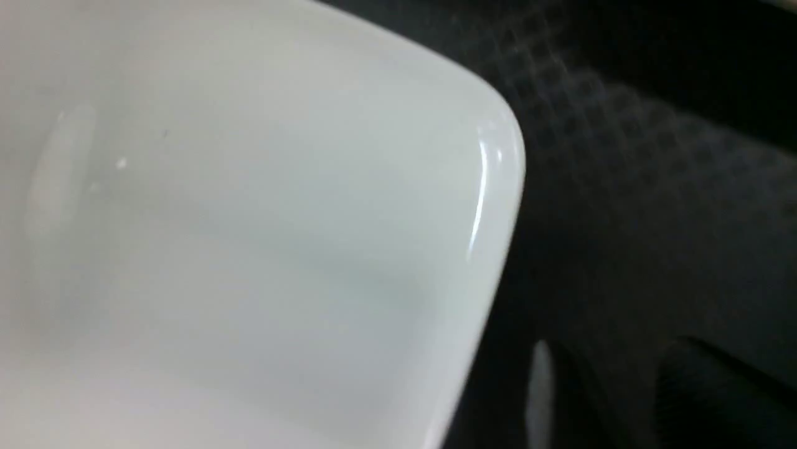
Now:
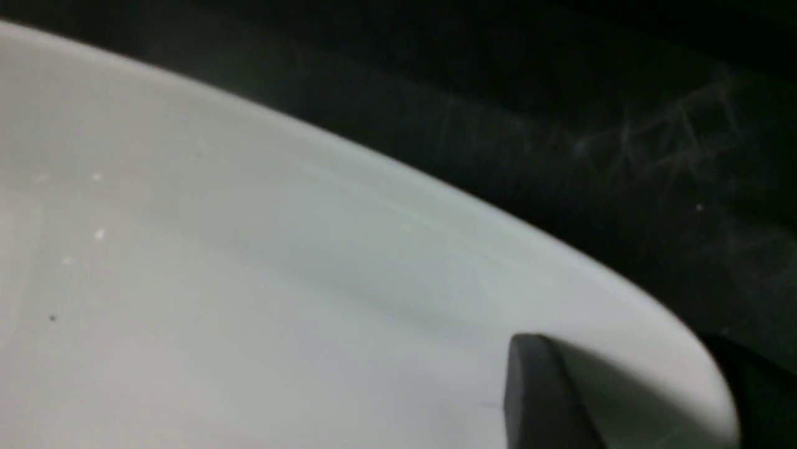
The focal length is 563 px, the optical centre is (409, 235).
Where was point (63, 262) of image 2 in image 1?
[165, 98]
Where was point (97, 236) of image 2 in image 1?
[184, 82]
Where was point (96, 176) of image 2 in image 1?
[184, 46]
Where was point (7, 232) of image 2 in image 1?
[132, 83]
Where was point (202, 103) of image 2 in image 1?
out of view
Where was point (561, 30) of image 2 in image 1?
out of view
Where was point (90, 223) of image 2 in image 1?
[180, 75]
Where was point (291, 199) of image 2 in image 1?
[292, 50]
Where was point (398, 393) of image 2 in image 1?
[352, 155]
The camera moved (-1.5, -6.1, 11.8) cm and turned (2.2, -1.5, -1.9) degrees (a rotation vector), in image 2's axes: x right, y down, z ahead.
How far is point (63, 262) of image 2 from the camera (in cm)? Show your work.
In image 1: (165, 98)
Lens distortion: small
Corrected for the turn = (165, 98) rotated by (-2.2, 1.5, 1.9) degrees = (189, 114)
Parallax in y = 114 - 262 = -148 px
Pixels from centre = 114 - 235 = -121 px
Depth = (focal length * move down - pixels from centre * move ahead) / parallax = (563 * (-6.1) - (-121) * 11.8) / (-148) = (-3434.3 - (-1427.8)) / (-148) = -2006.5 / (-148) = 13.6 cm
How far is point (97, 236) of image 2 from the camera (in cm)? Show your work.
In image 1: (184, 82)
Lens distortion: small
Corrected for the turn = (184, 82) rotated by (-2.2, 1.5, 1.9) degrees = (208, 99)
Parallax in y = 99 - 236 = -137 px
Pixels from centre = 99 - 235 = -136 px
Depth = (focal length * move down - pixels from centre * move ahead) / parallax = (563 * (-6.1) - (-136) * 11.8) / (-137) = (-3434.3 - (-1604.8)) / (-137) = -1829.5 / (-137) = 13.4 cm
